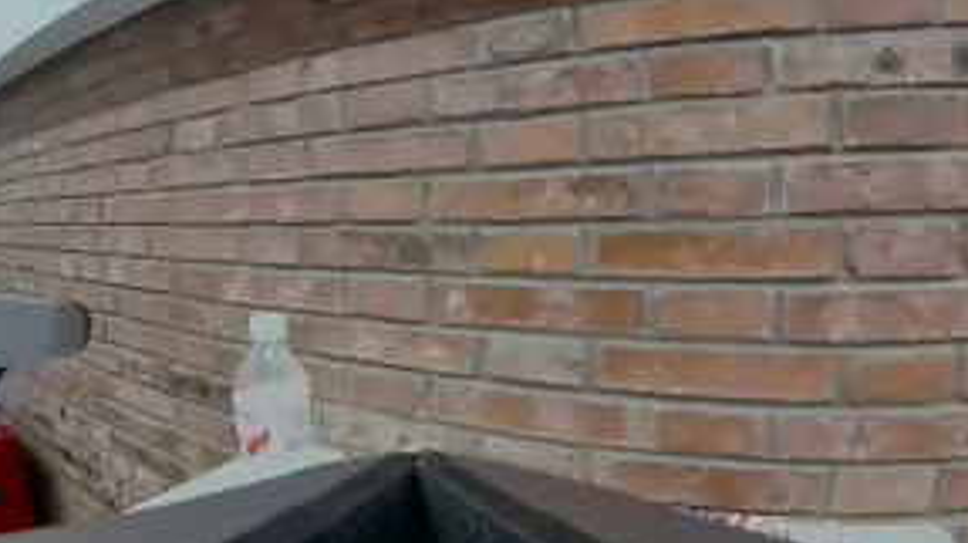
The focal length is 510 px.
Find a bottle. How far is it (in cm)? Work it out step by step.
Pixel: (271, 399)
Edges: (263, 314), (276, 448)
Apparent size = sqrt((276 - 263)^2 + (448 - 314)^2) = 135 px
Physical size ≈ 11.8 cm
Depth = focal length * physical size / apparent size = 510 * 11.8 / 135 = 44.6 cm
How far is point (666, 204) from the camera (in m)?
0.47
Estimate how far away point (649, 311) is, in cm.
47.2
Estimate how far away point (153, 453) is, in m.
0.84
